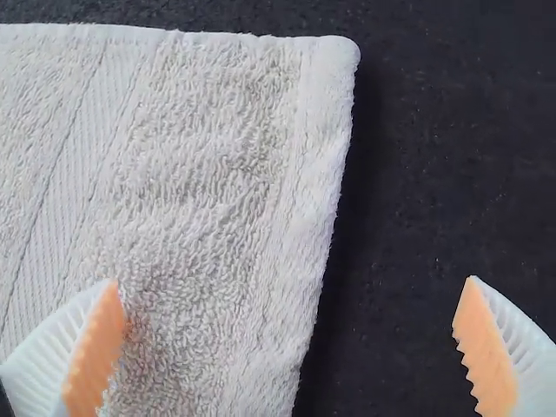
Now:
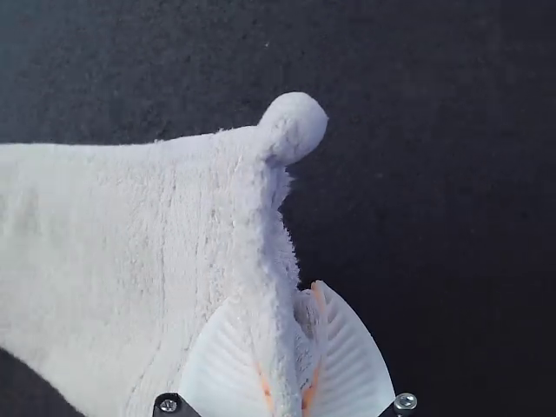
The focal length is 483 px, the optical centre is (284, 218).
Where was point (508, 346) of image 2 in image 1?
out of view
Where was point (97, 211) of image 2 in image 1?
out of view
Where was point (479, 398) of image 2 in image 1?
out of view
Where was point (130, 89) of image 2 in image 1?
out of view
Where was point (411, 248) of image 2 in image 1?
out of view
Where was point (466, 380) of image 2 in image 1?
out of view
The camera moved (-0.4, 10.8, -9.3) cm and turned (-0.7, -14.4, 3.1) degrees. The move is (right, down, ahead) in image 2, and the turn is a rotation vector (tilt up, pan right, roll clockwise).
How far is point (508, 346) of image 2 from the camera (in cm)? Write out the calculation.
Match in image 1: out of view, so can't triangulate
Depth by eye ≈ 15.8 cm
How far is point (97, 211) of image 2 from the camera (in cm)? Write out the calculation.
Match in image 1: out of view, so can't triangulate
Depth by eye ≈ 20.8 cm
